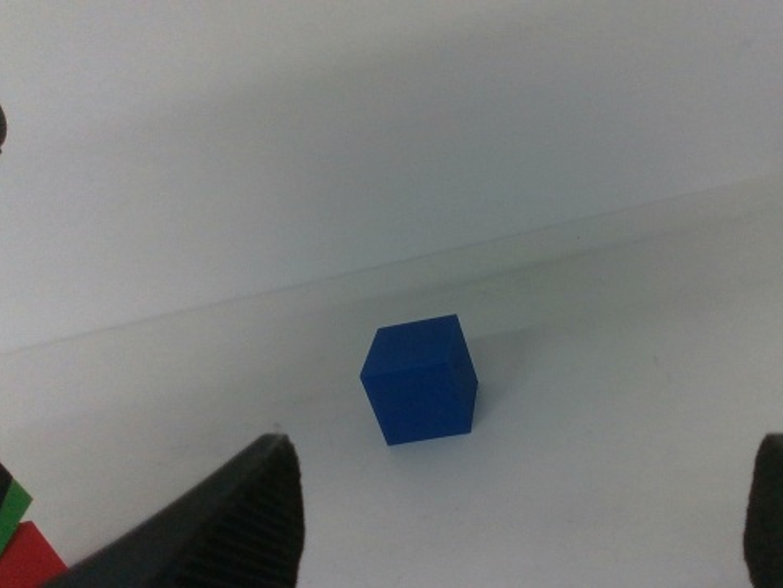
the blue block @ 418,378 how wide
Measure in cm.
6.5 cm

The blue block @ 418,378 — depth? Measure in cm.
39.9 cm

